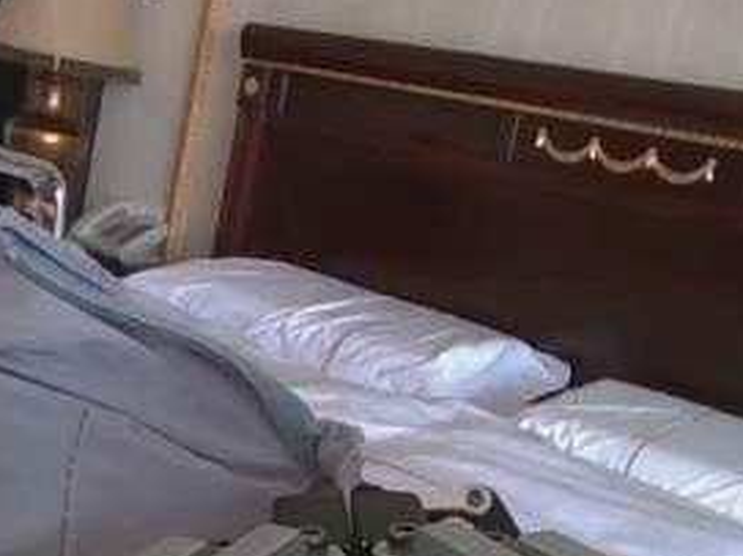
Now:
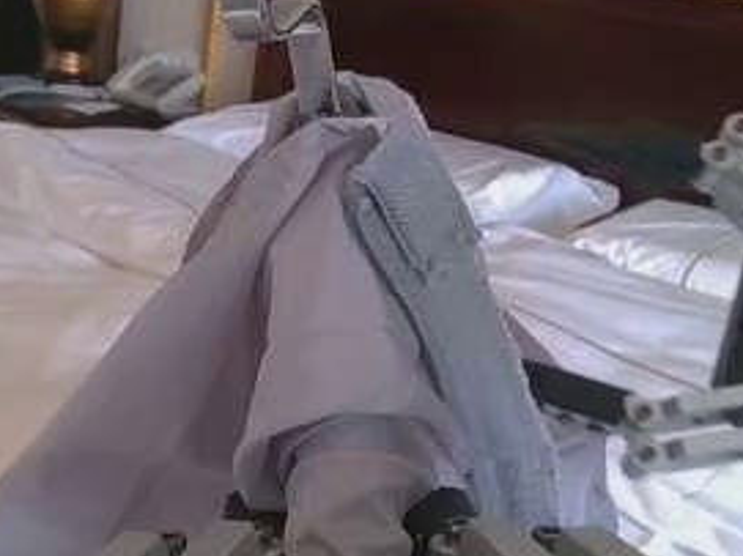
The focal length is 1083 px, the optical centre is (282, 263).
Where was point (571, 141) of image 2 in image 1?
[527, 315]
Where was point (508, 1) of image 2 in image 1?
[467, 175]
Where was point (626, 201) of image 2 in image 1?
[576, 379]
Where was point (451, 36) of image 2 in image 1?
[410, 205]
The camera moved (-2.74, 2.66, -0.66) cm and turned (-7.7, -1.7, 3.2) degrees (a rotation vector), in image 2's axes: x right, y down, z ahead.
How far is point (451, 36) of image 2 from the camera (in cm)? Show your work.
In image 1: (410, 205)
Lens distortion: small
Corrected for the turn = (410, 205) rotated by (7.7, 1.7, -3.2) degrees = (438, 48)
Shift in x = 438 - 451 = -13 px
Pixels from centre = 438 - 282 = 156 px
Depth = (focal length * move right - pixels from centre * move ahead) / shift = (1083 * (-2.74) - 156 * (-0.66)) / (-13) = (-2967.42 - (-102.96)) / (-13) = -2864.46 / (-13) = 220.3 cm
